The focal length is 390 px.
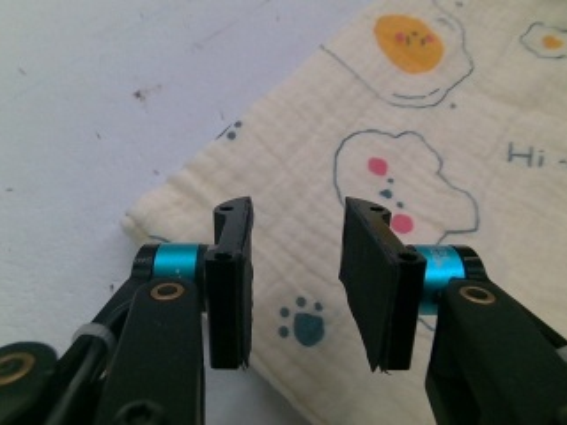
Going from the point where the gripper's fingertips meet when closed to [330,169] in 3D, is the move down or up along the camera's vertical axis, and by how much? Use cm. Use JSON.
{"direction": "up", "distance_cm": 2.5}

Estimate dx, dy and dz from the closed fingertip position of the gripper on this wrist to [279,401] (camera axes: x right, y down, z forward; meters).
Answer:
(-0.004, 0.049, 0.000)

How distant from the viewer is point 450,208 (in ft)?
0.503

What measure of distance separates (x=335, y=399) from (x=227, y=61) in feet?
0.505

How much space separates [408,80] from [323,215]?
9.5 centimetres

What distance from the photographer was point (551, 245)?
0.149m

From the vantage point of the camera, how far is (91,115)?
0.529 feet

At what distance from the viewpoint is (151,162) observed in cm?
15.2

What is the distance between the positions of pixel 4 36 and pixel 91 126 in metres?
0.080

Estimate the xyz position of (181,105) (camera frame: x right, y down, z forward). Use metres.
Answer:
(-0.045, -0.048, 0.168)

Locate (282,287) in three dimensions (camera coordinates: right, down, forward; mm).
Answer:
(0, 22, 112)

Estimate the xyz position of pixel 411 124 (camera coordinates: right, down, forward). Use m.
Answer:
(0.056, -0.039, 0.173)

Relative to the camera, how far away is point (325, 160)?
0.157 metres

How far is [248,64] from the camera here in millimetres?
185

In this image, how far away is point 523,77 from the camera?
19.5cm

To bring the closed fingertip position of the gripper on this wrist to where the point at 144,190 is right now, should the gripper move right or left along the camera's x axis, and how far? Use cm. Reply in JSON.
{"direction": "left", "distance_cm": 5.6}

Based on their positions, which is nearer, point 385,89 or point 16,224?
point 16,224

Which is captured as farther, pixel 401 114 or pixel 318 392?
pixel 401 114

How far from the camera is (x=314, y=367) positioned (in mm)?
99

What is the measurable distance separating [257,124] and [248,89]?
0.091 feet

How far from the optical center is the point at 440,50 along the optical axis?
0.198 metres

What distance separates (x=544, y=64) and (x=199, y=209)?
7.54 inches

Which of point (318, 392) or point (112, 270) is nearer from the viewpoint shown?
point (318, 392)

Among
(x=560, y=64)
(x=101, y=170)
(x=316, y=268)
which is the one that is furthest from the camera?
(x=560, y=64)

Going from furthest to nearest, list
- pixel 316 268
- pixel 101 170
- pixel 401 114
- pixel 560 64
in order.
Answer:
pixel 560 64
pixel 401 114
pixel 101 170
pixel 316 268

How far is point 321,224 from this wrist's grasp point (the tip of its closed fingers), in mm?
19

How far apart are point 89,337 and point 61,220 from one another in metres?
0.091
